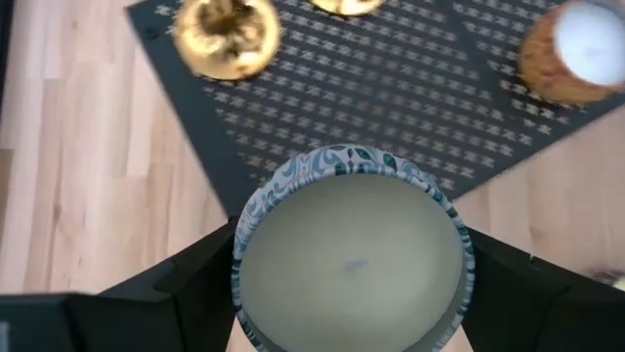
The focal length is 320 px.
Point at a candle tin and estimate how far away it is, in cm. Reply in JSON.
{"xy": [353, 164], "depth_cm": 7.0}
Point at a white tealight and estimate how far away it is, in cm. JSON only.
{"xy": [589, 35], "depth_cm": 18.7}
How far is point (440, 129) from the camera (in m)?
0.212
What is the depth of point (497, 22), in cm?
22.4
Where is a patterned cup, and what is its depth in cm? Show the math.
Position in the image: (354, 264)
Edges: (234, 248), (472, 248)
Apparent size = 472 - 234 = 238 px
Real size ≈ 6.0 cm
Depth = focal length · real size / apparent size = 320 · 6.0 / 238 = 8.1 cm
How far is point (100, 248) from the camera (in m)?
0.321
